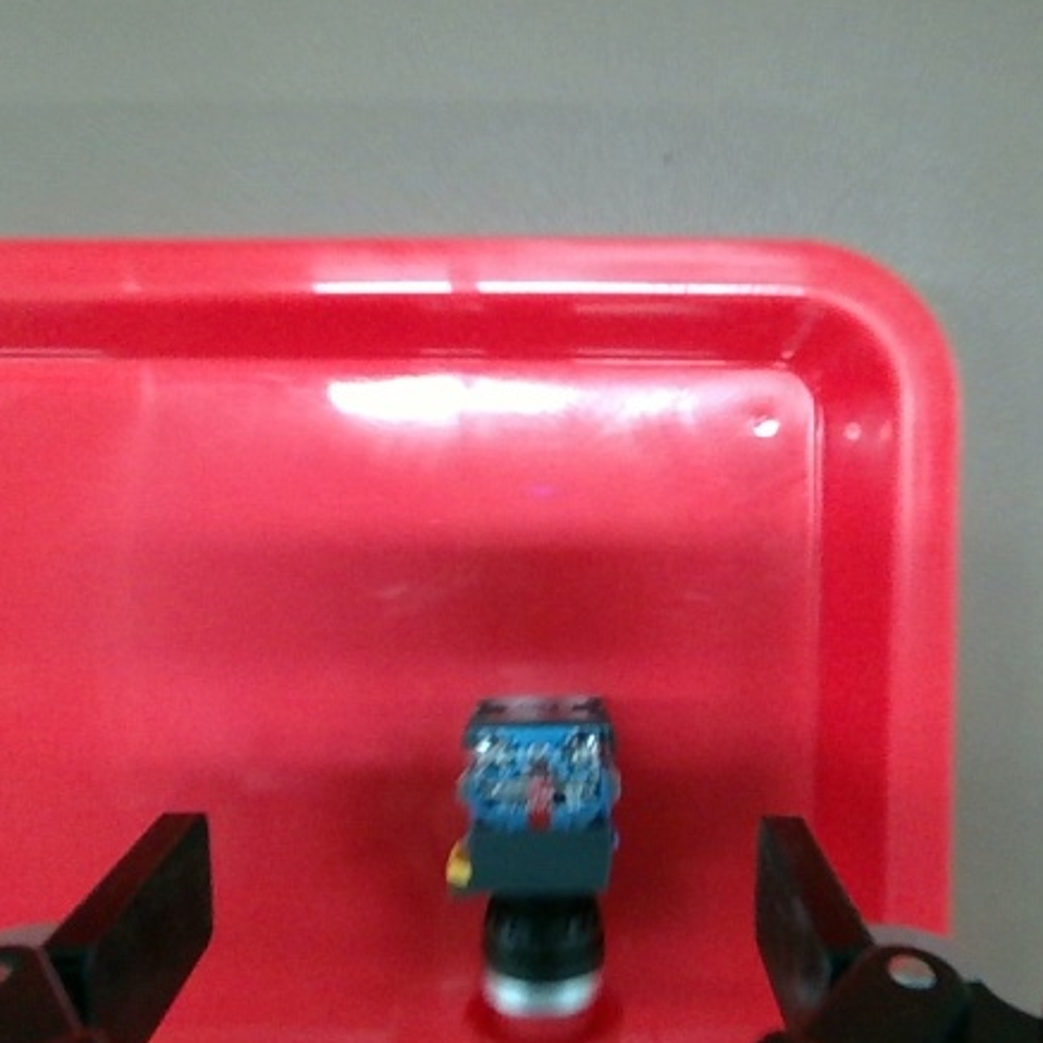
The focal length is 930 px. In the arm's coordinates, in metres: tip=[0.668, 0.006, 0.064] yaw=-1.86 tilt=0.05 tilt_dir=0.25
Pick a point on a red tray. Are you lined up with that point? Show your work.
Red tray: at (158, 528)
Spot straight below the gripper: (505, 747)
Gap right in the picture ≈ -0.090 m
Gap up in the picture ≈ 0.049 m
Picture right, in the arm's axes = (cos(yaw), sin(yaw)) = (cos(-1.86), sin(-1.86)) = (-0.285, -0.958)
Picture up, in the arm's axes = (-sin(yaw), cos(yaw)) = (0.958, -0.285)
Move = gap right × picture right + gap up × picture up = -0.090 × (-0.285, -0.958) + 0.049 × (0.958, -0.285) = (0.073, 0.072) m
Goal = tip + move = (0.668, 0.006) + (0.073, 0.072) = (0.741, 0.078) m
Length of the move = √(0.073² + 0.072²) = 0.103 m
Lined up (within 0.02 m)? 0.103 ≥ 0.02, so no
